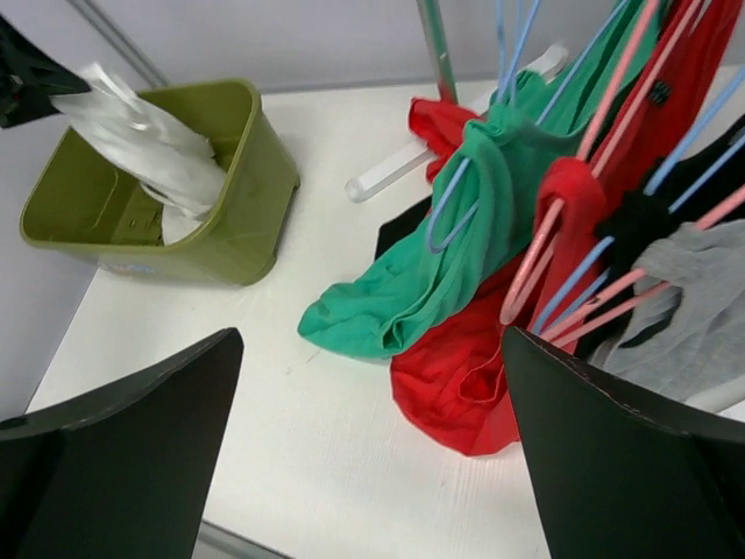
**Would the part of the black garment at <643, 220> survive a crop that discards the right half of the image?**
no

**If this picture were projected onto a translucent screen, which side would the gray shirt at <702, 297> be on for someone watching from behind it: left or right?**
left

